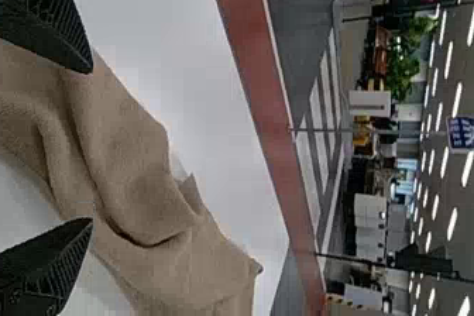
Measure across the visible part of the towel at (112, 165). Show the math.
Actual size ~ 13.6 cm
Endpoints: (60, 214), (158, 124)
Apparent size = sqrt((158 - 60)**2 + (214 - 124)**2) = 133 px
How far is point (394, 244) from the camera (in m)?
8.932
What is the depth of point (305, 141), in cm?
441.5
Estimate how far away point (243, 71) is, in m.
2.515
